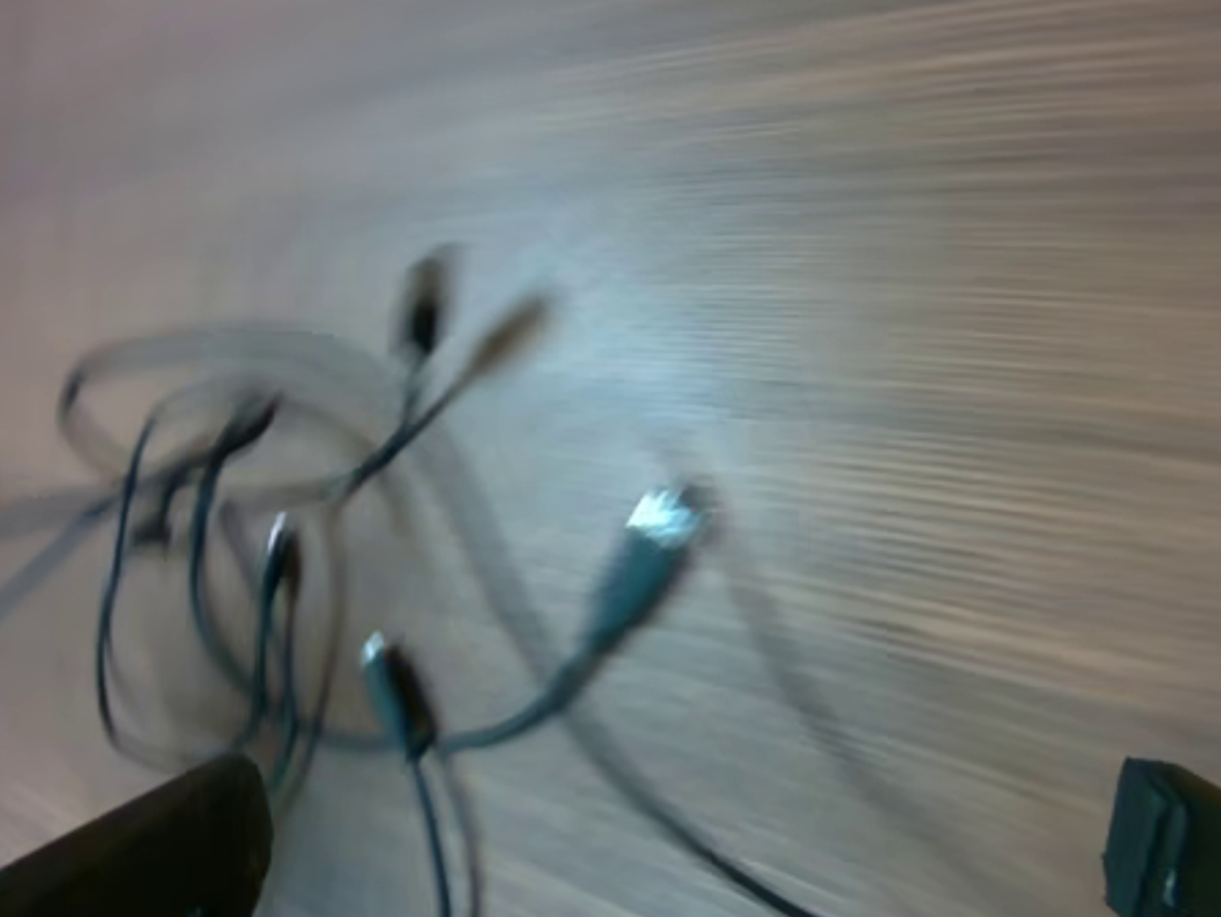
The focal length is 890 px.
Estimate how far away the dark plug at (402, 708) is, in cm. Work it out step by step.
Physical size: about 4.2 cm
Edge pixels: (375, 633), (419, 756)
Size in pixels = sqrt((419 - 375)^2 + (756 - 633)^2) = 131 px
Distance from the camera = focal length * physical size / size in pixels = 890 * 4.2 / 131 = 28.5 cm
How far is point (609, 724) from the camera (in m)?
0.238
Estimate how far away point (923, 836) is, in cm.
19.5
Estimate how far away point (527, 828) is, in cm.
24.9
